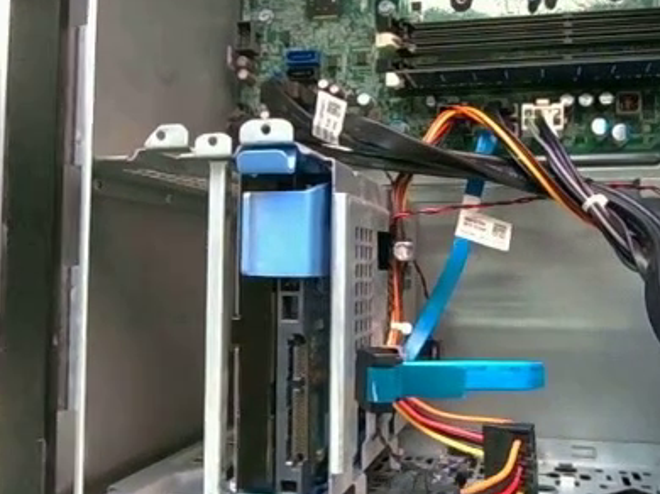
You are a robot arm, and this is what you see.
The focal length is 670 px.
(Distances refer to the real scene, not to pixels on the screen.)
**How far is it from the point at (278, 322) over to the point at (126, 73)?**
12.8 cm

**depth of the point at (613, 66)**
28.5 cm

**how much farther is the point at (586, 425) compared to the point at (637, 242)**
7.6 cm

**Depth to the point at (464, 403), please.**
34.0 cm

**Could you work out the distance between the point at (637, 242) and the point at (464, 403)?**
13.2 cm

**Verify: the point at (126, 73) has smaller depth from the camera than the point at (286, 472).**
no

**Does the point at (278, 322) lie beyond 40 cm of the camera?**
no

